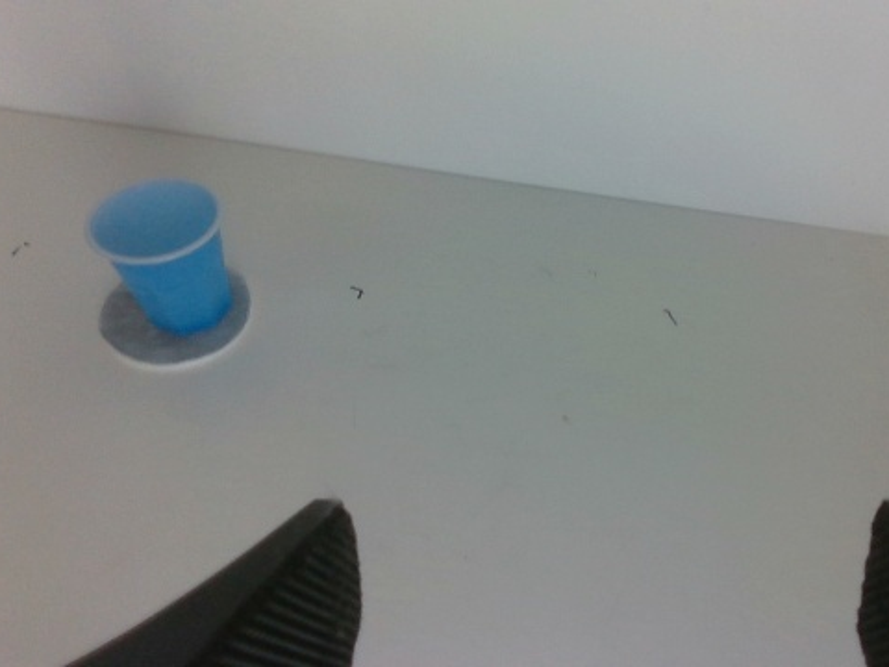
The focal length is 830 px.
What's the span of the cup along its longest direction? about 9.0 centimetres
